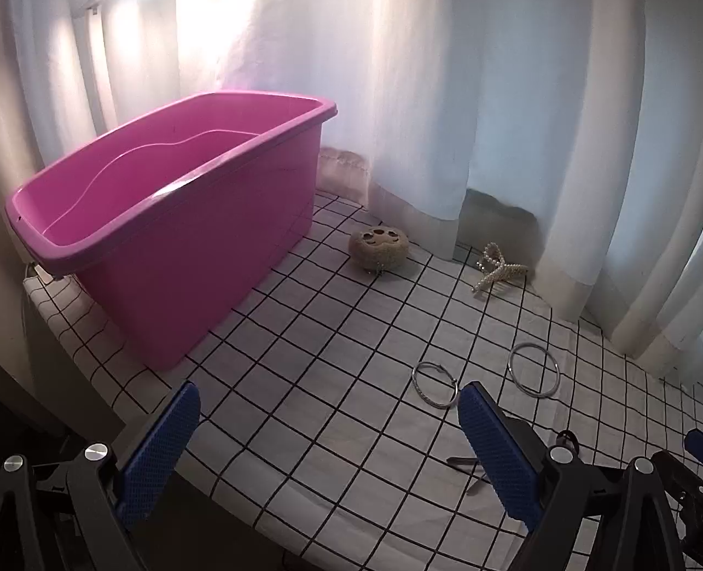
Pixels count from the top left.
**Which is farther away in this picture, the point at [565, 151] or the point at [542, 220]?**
the point at [542, 220]

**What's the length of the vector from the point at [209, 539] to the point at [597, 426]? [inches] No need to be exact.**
about 38 in

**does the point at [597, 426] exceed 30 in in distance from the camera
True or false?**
false

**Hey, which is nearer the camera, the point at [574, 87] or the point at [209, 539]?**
the point at [574, 87]

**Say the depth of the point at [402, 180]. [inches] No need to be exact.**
about 16 in

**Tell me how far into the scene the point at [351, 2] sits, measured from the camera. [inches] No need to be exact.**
about 13 in

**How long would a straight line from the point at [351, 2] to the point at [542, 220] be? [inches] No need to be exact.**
about 15 in

